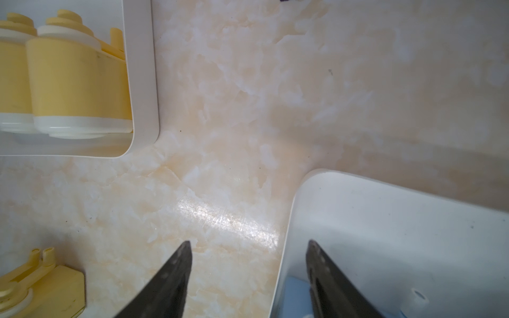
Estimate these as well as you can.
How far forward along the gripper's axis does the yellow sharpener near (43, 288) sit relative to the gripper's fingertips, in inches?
2.4 in
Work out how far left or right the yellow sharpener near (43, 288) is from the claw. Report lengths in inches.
Left 10.0 in
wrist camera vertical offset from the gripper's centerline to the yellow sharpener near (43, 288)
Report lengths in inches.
Down 5.9 in
